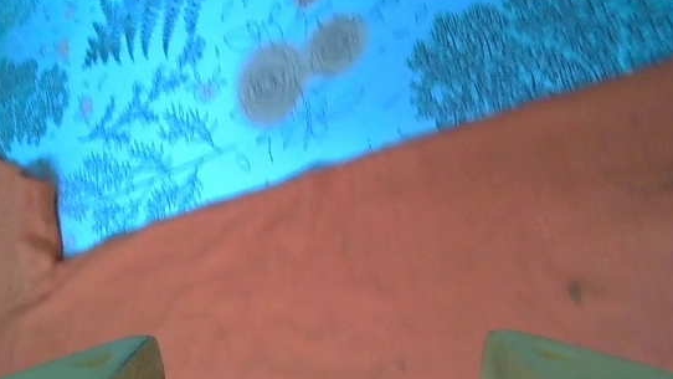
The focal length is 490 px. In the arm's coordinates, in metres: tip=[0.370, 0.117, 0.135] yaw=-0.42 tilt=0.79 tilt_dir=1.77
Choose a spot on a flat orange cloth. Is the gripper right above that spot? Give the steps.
Flat orange cloth: pixel (412, 271)
Where the gripper would land: (470, 303)
Offset right in the picture ≈ -0.023 m
Offset up in the picture ≈ 0.013 m
Picture right, in the arm's axes = (cos(yaw), sin(yaw)) = (cos(-0.42), sin(-0.42)) = (0.913, -0.408)
Picture up, in the arm's axes = (-sin(yaw), cos(yaw)) = (0.408, 0.913)
Move = offset right × picture right + offset up × picture up = -0.023 × (0.913, -0.408) + 0.013 × (0.408, 0.913) = (-0.016, 0.021) m
Goal = tip + move = (0.370, 0.117) + (-0.016, 0.021) = (0.354, 0.138) m
Distance to move = √((-0.016)² + 0.021²) = 0.026 m
Lined up (within 0.02 m)? 0.026 ≥ 0.02, so no
